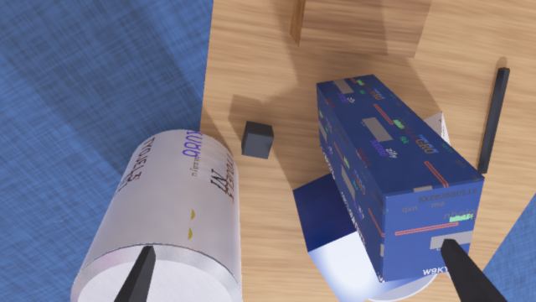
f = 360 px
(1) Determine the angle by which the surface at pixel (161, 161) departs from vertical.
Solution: ~0°
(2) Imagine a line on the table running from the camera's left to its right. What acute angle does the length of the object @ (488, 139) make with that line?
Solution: ~83°
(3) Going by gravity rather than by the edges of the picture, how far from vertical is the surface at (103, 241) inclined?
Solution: ~1°
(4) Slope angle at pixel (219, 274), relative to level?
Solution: ~44°
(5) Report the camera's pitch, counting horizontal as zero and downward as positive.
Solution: ~59°
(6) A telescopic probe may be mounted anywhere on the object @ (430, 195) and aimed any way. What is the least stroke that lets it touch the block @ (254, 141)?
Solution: ~3 centimetres
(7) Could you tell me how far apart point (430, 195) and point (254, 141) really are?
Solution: ~12 centimetres
